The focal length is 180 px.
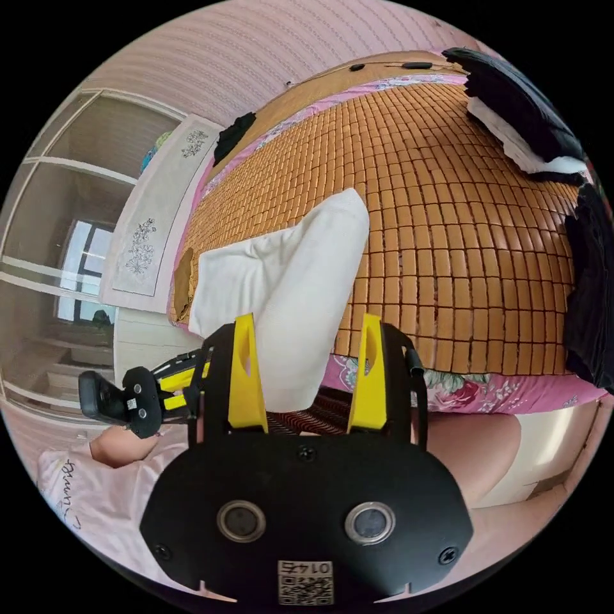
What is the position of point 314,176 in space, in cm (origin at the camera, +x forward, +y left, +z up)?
(40.0, -1.7, 37.6)

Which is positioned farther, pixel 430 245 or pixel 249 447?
pixel 430 245

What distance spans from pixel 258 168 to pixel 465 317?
878 mm

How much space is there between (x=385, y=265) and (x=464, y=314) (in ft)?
0.477

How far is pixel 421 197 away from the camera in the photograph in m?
0.237

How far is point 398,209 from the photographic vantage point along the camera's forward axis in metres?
0.261

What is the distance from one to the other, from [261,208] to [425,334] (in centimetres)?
57.7

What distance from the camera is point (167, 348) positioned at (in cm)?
139.0

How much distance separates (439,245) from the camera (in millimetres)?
220

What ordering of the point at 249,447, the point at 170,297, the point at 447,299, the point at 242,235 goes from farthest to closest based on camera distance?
the point at 170,297, the point at 242,235, the point at 447,299, the point at 249,447

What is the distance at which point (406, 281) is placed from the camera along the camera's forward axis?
9.79 inches

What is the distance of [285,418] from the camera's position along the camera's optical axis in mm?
552

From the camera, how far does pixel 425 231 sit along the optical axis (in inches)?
9.20

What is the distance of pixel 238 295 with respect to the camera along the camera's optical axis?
42.4 cm

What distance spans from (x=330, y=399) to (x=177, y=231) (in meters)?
1.673

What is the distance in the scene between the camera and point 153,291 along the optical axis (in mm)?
1102

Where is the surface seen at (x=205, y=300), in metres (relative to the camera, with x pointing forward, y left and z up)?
(0.519, 0.333, 0.043)

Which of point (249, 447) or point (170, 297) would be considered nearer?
point (249, 447)

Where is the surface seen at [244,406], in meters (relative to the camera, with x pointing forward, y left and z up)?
(0.063, 0.026, -0.037)

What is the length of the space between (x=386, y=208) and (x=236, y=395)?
354 millimetres

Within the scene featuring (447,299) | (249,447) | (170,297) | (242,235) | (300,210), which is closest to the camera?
(249,447)

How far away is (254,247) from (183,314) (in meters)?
0.668

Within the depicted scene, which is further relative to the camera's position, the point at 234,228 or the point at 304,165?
the point at 234,228
